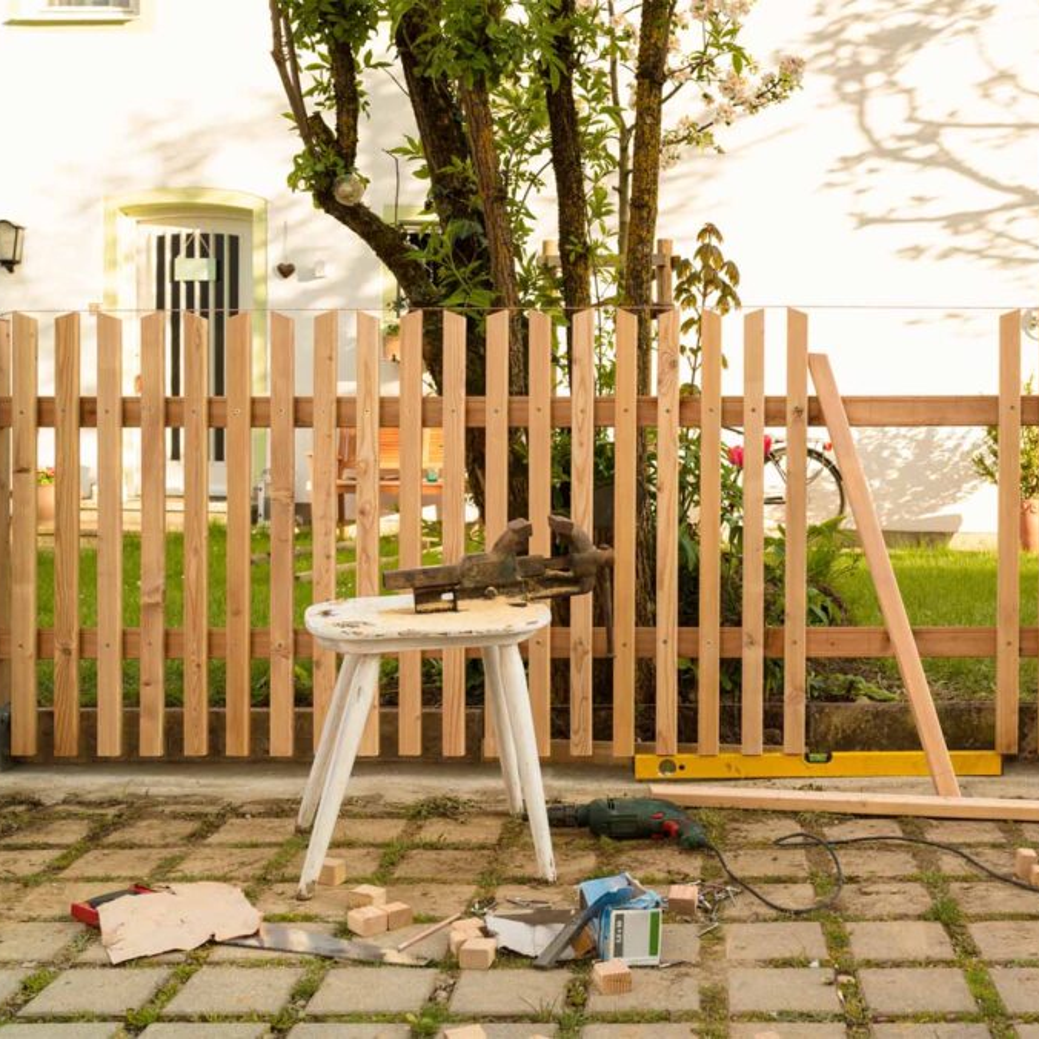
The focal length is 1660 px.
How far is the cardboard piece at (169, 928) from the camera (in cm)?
370.7
